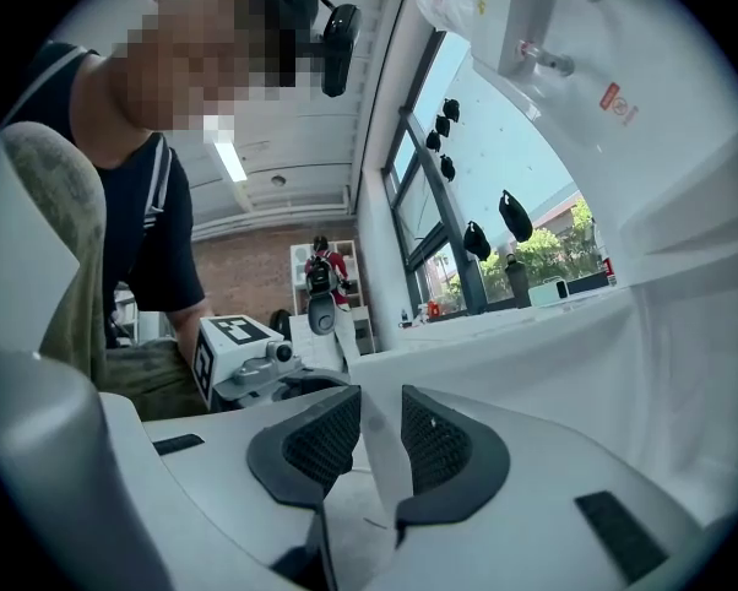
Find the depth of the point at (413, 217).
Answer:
176.0 centimeters
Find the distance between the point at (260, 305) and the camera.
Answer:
282.4 centimeters
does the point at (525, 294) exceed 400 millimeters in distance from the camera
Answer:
Yes
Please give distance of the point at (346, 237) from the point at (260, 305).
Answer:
188.0 centimeters
